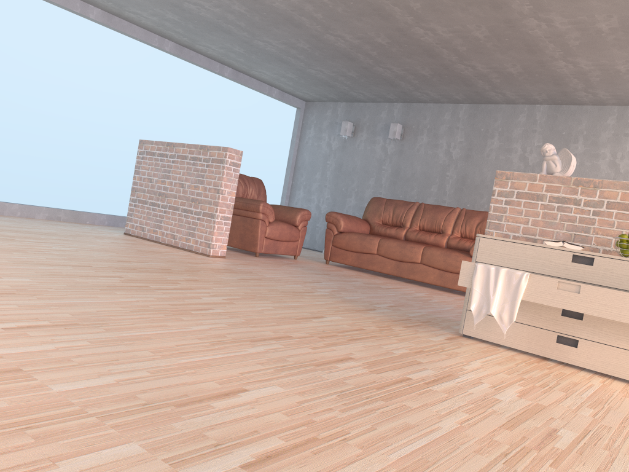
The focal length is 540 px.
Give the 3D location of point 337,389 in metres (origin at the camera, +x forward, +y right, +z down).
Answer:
(1.79, 0.08, 0.50)

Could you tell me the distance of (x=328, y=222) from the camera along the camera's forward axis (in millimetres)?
6725

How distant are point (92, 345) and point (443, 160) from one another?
262 inches

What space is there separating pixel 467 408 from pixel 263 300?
65.3 inches

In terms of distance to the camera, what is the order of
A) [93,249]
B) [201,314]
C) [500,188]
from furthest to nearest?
[93,249]
[500,188]
[201,314]

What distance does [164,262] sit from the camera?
13.8ft

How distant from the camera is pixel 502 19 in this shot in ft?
15.2

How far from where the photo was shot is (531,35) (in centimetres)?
486

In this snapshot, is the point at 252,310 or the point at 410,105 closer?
the point at 252,310

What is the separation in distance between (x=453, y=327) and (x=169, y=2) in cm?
439

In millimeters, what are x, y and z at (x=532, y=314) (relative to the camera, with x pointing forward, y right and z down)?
(2968, 1186, 430)

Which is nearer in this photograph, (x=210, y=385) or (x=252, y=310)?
(x=210, y=385)

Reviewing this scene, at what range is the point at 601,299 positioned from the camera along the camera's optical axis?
2.59 metres

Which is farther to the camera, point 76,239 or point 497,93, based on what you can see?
point 497,93

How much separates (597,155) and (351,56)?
3199mm

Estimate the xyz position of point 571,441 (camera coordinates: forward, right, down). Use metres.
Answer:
(1.67, 0.79, 0.63)

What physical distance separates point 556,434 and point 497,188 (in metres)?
2.14

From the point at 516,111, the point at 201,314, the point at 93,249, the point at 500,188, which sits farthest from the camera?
the point at 516,111

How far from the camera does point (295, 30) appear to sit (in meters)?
5.80

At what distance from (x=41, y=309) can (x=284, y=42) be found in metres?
4.90

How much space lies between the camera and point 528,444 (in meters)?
1.58

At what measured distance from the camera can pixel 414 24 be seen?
5076 millimetres

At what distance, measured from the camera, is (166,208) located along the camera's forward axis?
18.4 ft
